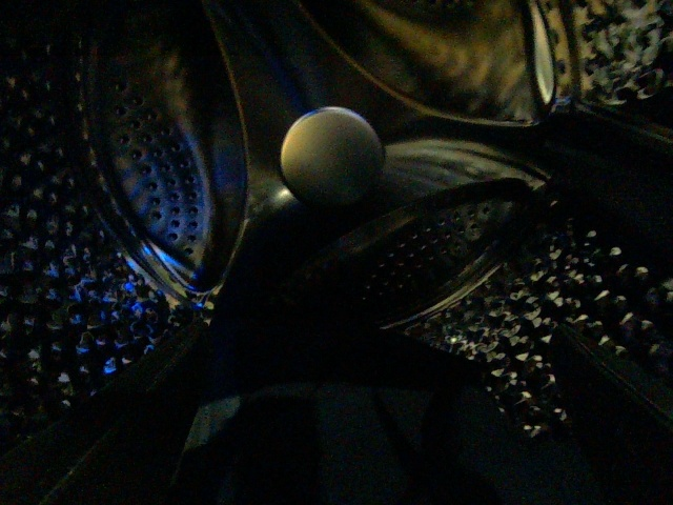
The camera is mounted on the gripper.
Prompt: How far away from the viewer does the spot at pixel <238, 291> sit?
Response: About 47.8 centimetres

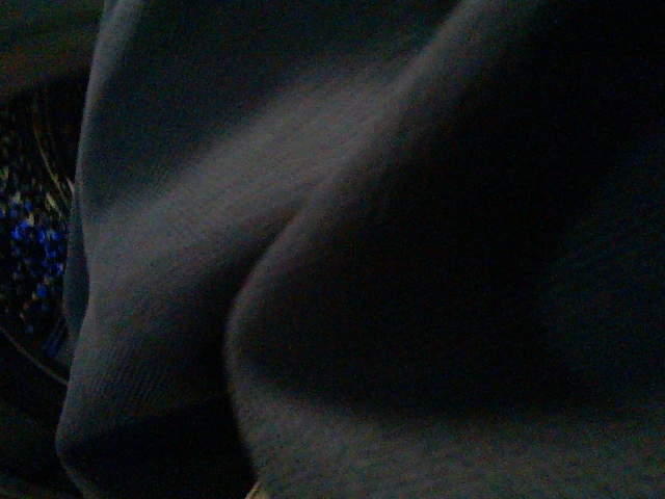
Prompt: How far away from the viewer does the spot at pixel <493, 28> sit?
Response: About 6.2 centimetres

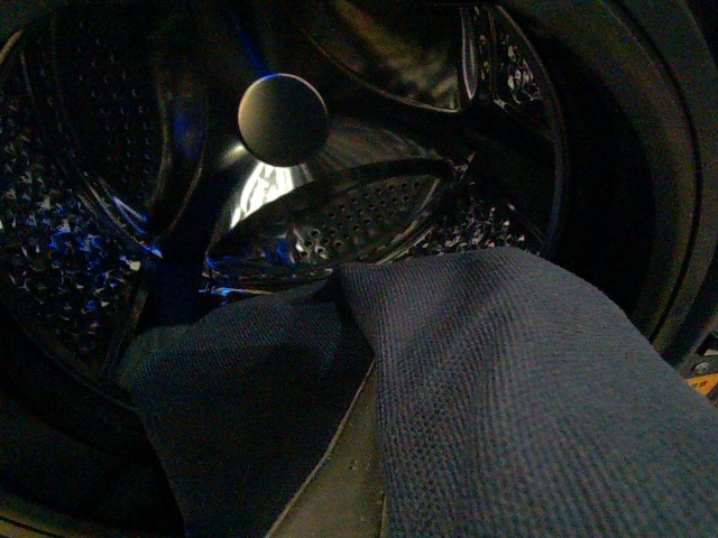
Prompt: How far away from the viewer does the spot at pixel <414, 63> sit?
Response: About 56.2 centimetres

